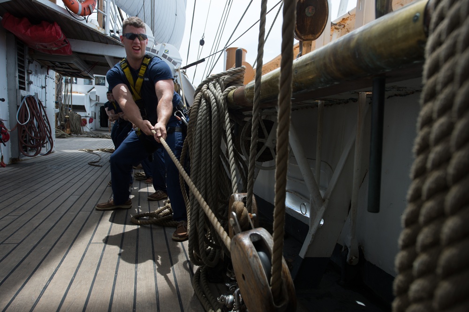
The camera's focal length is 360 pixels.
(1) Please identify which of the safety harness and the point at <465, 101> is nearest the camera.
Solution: The point at <465, 101> is nearer the lens.
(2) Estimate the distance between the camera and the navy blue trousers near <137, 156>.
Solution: Roughly 2.93 metres from the viewpoint.
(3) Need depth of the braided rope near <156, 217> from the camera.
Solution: I'd say 2.96 metres.
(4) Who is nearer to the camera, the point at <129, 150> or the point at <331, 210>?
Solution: Looks like the point at <331, 210>.
